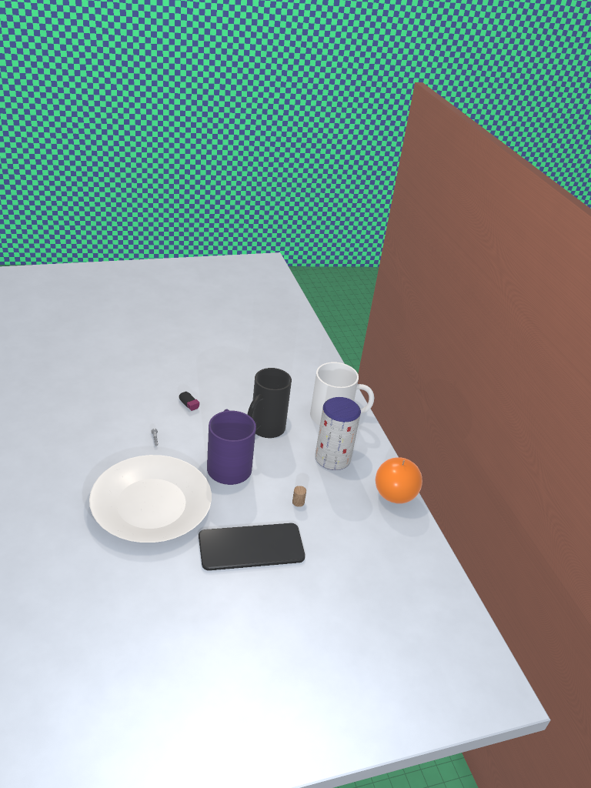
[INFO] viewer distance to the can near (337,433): 1.28 m
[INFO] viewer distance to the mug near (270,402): 1.34 m
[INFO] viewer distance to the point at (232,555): 1.16 m
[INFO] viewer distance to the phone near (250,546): 1.18 m
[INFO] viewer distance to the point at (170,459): 1.29 m
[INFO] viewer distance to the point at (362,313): 3.57 m
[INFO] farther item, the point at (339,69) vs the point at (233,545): the point at (339,69)
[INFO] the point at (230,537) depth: 1.19 m
